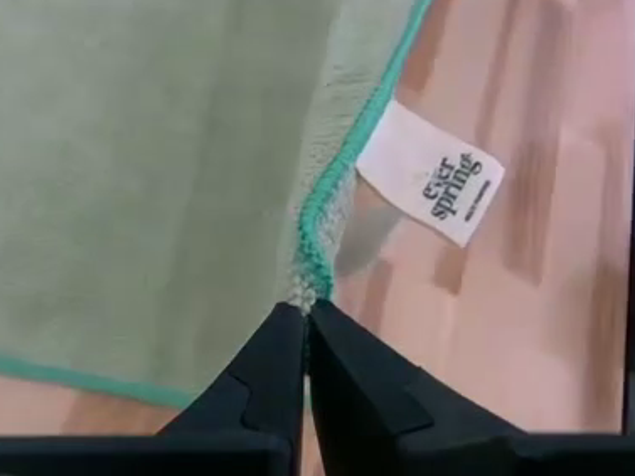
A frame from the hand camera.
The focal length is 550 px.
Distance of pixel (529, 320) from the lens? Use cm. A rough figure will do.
27 centimeters
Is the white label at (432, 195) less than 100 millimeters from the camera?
no
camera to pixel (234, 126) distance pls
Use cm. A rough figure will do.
24 centimeters
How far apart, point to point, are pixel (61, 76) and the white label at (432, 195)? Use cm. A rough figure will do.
18 centimeters
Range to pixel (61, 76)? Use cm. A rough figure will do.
21 centimeters
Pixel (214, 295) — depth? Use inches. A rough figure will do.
8 inches
